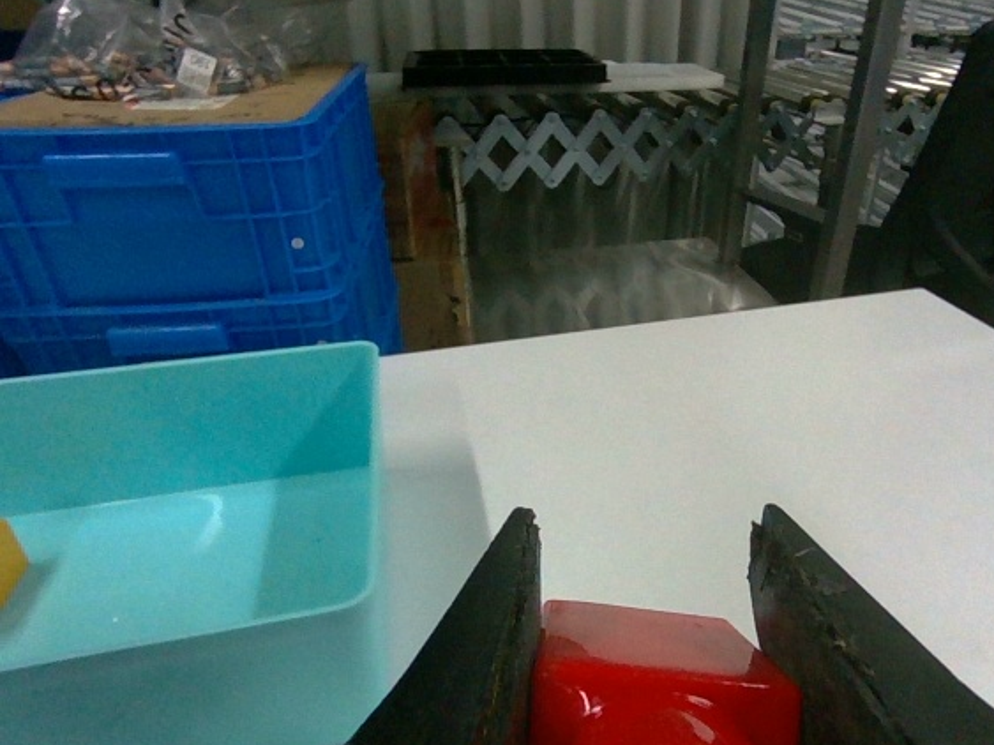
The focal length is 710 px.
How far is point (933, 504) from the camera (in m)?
0.509
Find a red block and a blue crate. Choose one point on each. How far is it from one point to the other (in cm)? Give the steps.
Red block: at (657, 705), depth ≈ 7.3 cm
Blue crate: at (119, 216), depth ≈ 61.0 cm
Gap in the image plane ≈ 44.2 cm
Depth gap = 61.0 − 7.3 = 53.7 cm
Distance = √(gap in the image plane² + depth gap²) = √(44.2² + 53.7²) = 69.6 cm
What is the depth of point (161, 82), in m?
0.751
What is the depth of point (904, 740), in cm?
6.6
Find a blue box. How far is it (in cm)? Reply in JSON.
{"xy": [159, 551], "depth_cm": 44.7}
